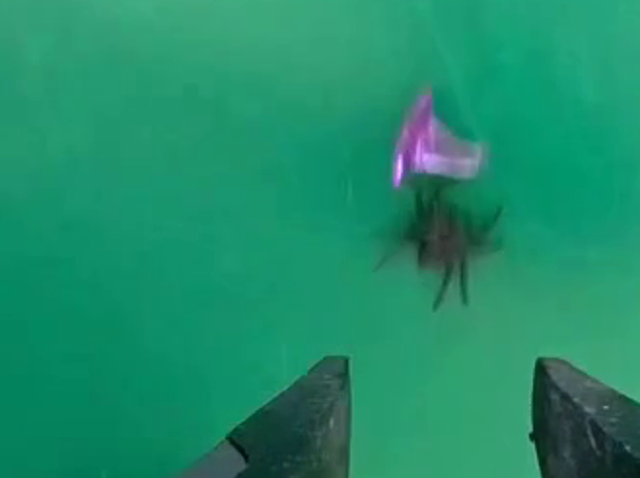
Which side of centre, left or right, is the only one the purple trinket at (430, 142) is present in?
right

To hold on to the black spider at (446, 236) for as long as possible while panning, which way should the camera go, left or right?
right

